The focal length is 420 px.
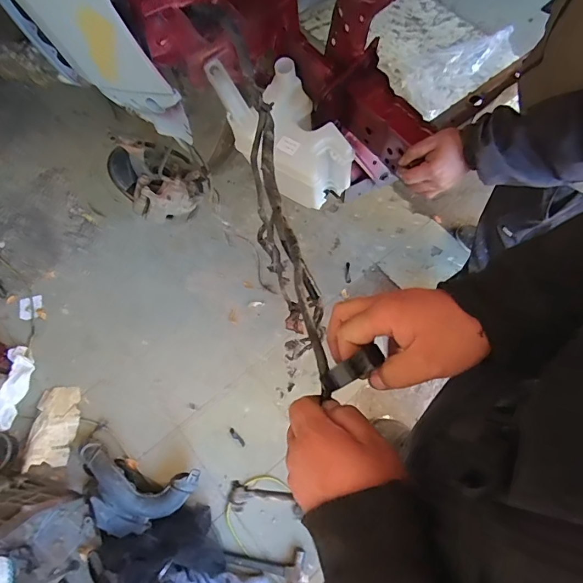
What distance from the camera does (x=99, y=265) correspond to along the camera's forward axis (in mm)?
1611

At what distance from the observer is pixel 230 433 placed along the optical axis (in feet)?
4.558

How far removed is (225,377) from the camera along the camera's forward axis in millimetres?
1457

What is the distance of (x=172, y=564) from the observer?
1189mm

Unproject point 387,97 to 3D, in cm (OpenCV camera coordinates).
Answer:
(17.0, -34.2, 74.1)

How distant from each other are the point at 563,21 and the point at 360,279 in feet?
3.298

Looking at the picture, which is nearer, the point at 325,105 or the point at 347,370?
the point at 347,370

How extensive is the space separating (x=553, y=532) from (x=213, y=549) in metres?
1.250

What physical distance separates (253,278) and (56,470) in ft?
2.988

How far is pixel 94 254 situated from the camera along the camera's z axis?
1640 mm

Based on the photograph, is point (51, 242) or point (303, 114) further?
point (51, 242)

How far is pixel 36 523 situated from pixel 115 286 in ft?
2.633

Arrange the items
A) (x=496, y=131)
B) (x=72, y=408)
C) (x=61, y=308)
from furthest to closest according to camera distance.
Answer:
(x=61, y=308)
(x=72, y=408)
(x=496, y=131)

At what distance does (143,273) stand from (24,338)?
485 mm

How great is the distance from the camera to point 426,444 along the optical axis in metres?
0.361

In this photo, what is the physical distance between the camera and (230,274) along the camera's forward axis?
5.232 feet

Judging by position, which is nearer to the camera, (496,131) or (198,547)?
(496,131)

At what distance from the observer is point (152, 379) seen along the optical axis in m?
1.474

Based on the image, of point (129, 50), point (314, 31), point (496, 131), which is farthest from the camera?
point (314, 31)

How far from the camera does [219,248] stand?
164.0 cm

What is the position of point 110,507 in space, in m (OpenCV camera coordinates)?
(-0.532, 0.635, 1.236)

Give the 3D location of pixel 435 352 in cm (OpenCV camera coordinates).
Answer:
(11.4, 4.9, 33.4)

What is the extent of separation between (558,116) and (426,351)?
44.0 cm
